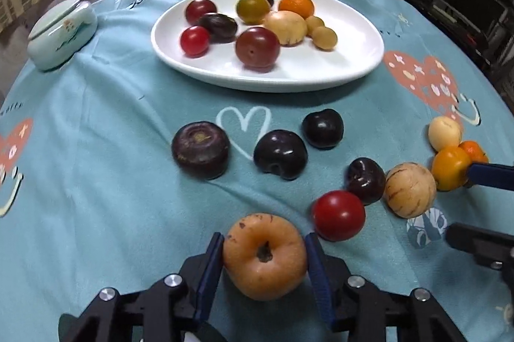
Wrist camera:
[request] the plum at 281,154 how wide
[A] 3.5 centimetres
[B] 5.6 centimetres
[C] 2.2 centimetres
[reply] [A] 3.5 centimetres
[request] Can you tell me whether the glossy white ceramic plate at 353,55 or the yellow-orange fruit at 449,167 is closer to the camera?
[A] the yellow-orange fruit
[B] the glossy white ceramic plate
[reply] [A] the yellow-orange fruit
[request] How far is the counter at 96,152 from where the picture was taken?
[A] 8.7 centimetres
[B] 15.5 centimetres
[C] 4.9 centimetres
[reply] [B] 15.5 centimetres
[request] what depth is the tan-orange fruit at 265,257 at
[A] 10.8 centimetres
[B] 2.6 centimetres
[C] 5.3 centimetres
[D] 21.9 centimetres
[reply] [A] 10.8 centimetres
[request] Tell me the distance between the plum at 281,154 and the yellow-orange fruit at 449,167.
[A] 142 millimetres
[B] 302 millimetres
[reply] [A] 142 millimetres
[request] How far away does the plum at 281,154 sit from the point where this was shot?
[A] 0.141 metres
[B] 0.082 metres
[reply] [A] 0.141 metres
